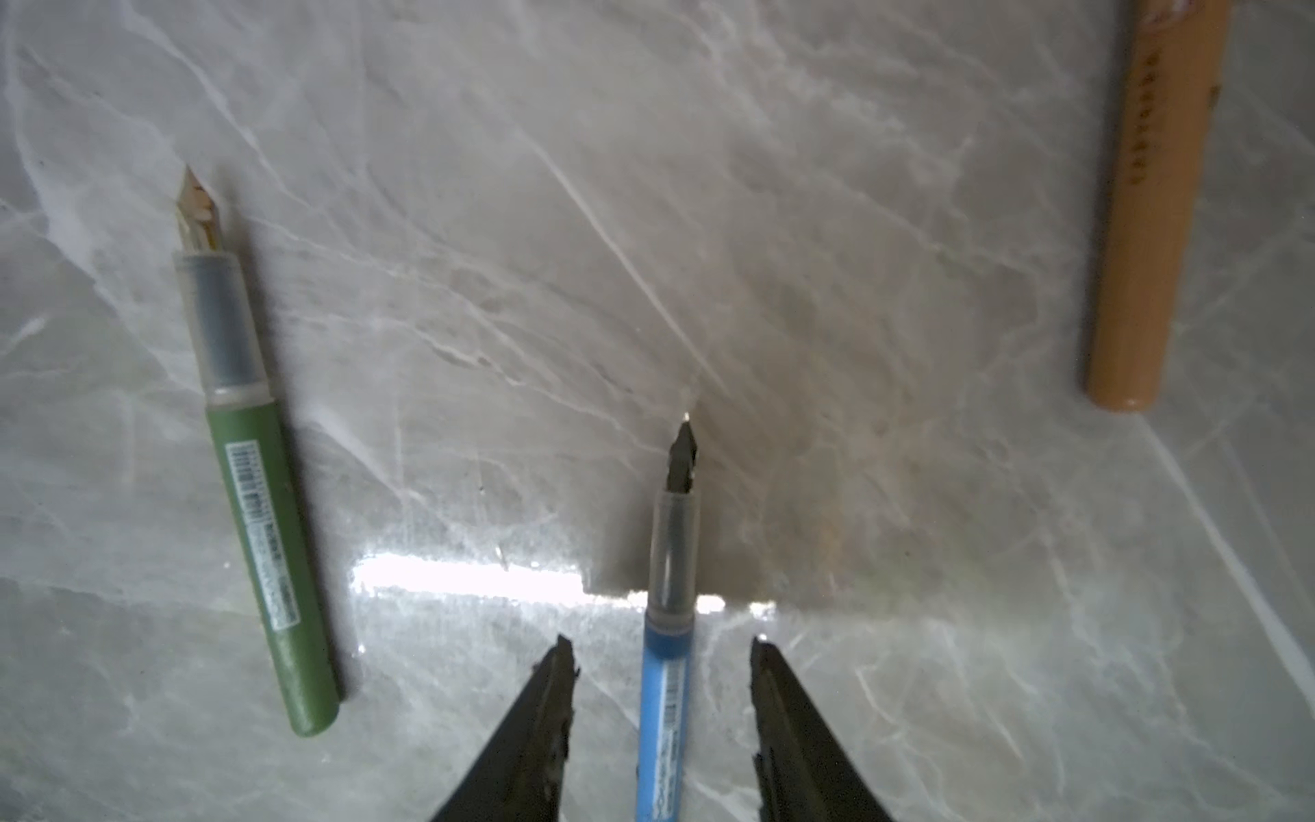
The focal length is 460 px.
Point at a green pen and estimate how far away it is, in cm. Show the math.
Position in the image: (244, 429)
Edge pixels: (182, 186), (325, 728)
Span in the image = √((325 − 182)² + (728 − 186)²) = 561 px
Real span ≈ 12.1 cm
Distance from the camera = focal length × real span ÷ span in the image = 460 × 12.1 ÷ 561 = 9.9 cm
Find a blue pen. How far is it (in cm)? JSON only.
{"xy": [668, 614], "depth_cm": 10.5}
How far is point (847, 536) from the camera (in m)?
0.108
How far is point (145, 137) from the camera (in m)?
0.098
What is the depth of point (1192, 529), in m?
0.105
